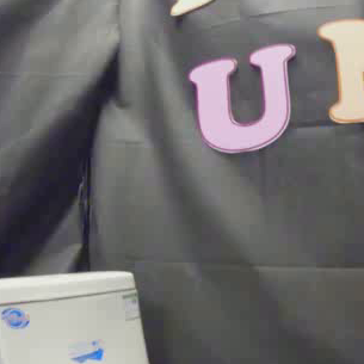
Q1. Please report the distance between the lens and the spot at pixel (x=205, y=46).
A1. 1.026 m.

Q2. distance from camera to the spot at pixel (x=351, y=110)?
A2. 0.770 m.

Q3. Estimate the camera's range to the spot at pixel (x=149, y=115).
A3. 1.091 m.

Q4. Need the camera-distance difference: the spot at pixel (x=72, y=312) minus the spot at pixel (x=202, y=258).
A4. -0.234 m.

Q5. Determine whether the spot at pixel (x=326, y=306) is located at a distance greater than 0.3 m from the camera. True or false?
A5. True.

